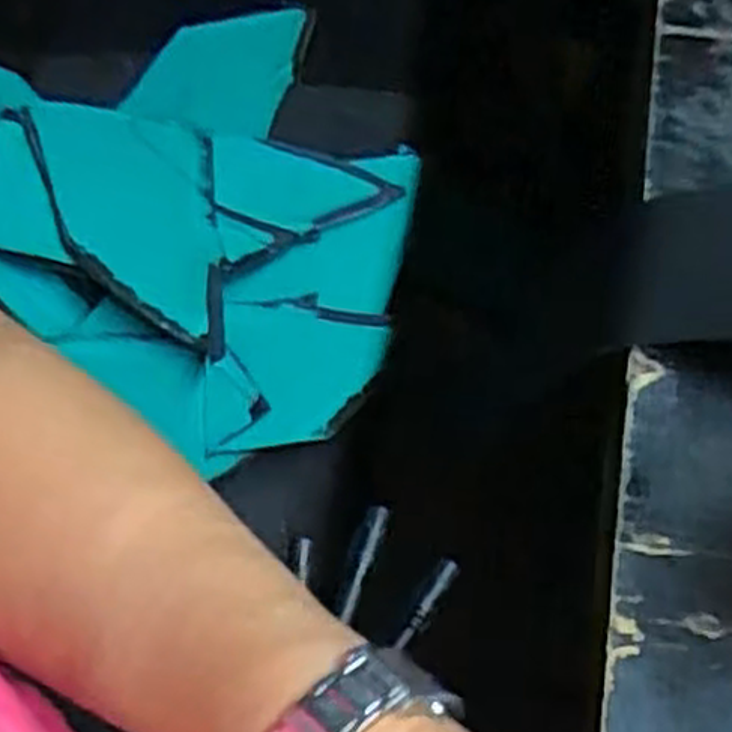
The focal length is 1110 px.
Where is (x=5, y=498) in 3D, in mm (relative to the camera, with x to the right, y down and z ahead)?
(-93, 37, 311)

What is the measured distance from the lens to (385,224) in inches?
27.09

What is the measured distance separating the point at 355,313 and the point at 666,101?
254 millimetres

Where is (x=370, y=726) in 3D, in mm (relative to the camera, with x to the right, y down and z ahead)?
(1, 81, 244)

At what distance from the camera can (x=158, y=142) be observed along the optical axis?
686mm

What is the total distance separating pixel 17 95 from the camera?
684 millimetres

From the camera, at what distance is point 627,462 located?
0.367m

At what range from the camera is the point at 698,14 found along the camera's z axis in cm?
47.9

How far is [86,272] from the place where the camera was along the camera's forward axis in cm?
61.2

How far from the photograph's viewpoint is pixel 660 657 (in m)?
0.331

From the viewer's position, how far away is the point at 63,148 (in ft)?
2.222

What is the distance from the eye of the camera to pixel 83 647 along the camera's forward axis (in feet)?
0.986

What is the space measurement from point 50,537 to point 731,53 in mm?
333

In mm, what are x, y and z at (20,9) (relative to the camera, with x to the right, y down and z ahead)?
(-440, -455, 1654)
